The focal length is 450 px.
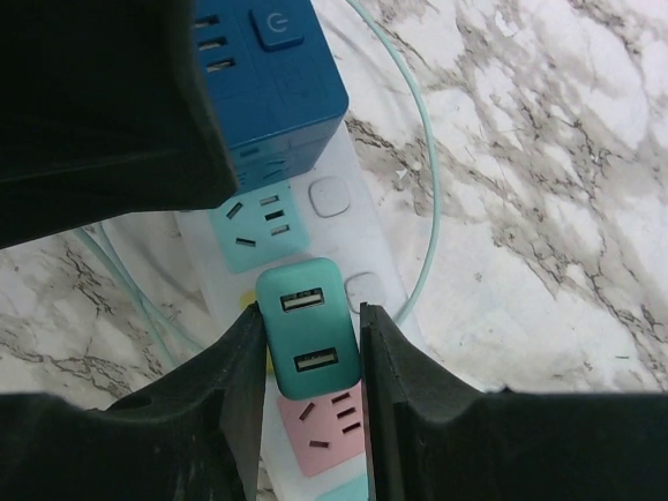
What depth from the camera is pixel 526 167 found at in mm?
244

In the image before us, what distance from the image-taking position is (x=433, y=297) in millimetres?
224

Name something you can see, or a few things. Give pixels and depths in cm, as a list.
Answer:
- teal plug (305, 341): 13.1 cm

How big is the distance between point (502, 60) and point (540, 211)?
0.282 ft

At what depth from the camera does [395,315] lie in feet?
0.641

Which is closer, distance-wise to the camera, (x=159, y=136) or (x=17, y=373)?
(x=159, y=136)

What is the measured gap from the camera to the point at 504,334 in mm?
230

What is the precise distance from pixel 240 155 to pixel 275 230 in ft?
0.186

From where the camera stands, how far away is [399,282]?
19.1 centimetres

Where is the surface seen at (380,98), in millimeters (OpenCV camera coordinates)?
(23, -77, 229)

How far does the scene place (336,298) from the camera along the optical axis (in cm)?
13.2

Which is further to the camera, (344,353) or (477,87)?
(477,87)

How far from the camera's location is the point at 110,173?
9.3 cm

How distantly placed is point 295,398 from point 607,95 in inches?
9.97

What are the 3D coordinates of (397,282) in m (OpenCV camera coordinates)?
(0.027, 0.013, 0.191)

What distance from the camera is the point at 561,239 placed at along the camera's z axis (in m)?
0.244

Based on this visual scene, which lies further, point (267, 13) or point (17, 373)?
point (17, 373)

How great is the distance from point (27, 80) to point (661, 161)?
1.029ft
